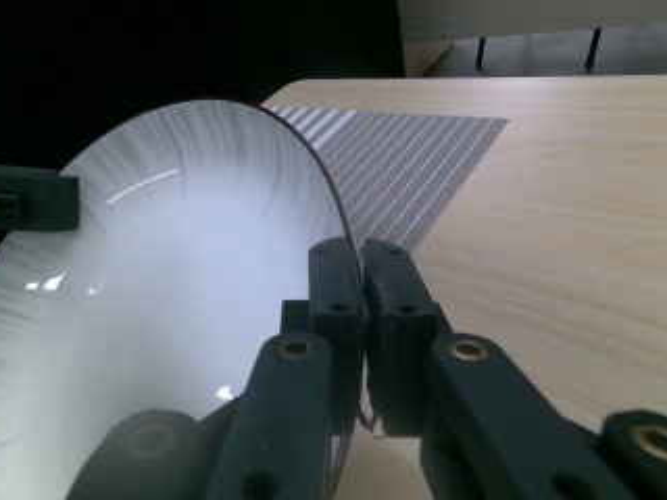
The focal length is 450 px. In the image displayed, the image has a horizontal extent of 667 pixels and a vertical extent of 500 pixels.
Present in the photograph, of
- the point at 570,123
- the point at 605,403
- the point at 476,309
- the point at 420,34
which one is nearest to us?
the point at 605,403

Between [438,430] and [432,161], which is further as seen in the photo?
[432,161]

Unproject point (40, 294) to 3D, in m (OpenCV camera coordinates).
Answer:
(-0.124, 0.019, 0.185)

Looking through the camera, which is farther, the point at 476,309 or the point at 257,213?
the point at 476,309

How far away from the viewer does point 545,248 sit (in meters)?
0.26

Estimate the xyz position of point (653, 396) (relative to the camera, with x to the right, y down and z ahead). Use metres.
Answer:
(0.129, 0.060, 0.188)

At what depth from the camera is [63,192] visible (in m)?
0.18

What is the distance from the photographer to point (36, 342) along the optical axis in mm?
179

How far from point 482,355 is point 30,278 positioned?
19.0 centimetres

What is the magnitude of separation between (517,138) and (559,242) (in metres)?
0.11

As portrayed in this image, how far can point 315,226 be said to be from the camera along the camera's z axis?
146mm

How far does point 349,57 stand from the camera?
1.40m

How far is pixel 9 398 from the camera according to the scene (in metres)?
0.17

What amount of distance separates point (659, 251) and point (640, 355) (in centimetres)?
6.6

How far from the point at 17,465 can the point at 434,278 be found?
0.700 feet

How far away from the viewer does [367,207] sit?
33.5cm

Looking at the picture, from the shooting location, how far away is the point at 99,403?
169mm
